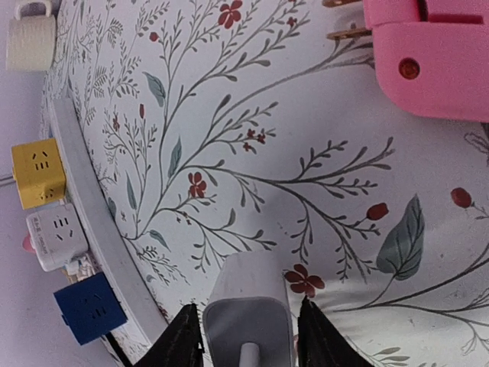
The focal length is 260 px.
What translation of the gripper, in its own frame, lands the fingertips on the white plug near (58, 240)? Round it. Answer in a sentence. Measured from the fingertips in gripper coordinates, the white plug near (58, 240) lies 19 centimeters to the left, 6 centimeters down and 11 centimeters forward.
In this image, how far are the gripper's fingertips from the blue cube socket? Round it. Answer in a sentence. The distance from the fingertips to the blue cube socket is 20 centimeters.
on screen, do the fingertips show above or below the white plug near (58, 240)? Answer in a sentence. The fingertips appear below the white plug near (58, 240) in the image.
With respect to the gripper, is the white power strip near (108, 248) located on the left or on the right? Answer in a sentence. Horizontally, the white power strip near (108, 248) is offset from the gripper to the left.
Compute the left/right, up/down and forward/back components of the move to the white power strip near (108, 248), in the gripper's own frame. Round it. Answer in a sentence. Using the gripper's own axes, the move from the fingertips to the white power strip near (108, 248) is 14 centimeters to the left, 7 centimeters down and 12 centimeters forward.
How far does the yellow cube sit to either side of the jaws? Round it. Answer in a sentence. Centering the tool tip on the yellow cube calls for a sideways translation of 22 centimeters to the left.
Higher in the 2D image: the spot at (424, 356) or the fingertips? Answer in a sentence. In the 2D image, the fingertips appear higher than the spot at (424, 356).
